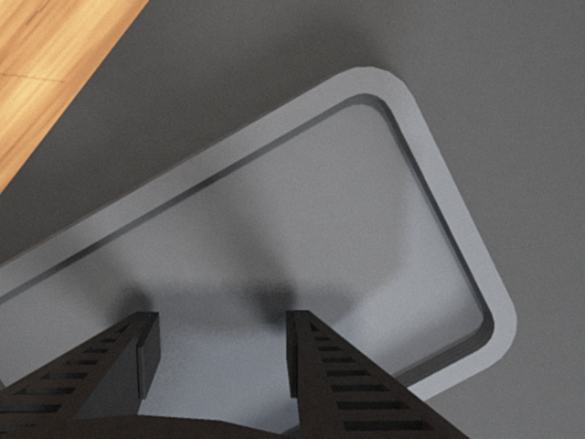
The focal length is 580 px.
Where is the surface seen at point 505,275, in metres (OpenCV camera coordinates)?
(0.063, 0.017, 0.174)

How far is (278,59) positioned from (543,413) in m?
0.137

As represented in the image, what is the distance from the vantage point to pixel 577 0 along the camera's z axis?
0.157 meters

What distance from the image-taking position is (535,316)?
179mm

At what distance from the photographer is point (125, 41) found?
0.147m

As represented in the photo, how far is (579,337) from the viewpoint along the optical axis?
18.2 centimetres

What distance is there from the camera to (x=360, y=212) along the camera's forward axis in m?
0.162

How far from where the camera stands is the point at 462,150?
0.164 m

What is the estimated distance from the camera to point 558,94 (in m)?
0.163

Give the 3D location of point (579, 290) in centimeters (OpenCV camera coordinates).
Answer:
(8.6, 2.1, 17.8)

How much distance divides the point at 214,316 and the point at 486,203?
84 mm

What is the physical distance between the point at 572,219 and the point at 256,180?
93mm

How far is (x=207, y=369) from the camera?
0.168 metres

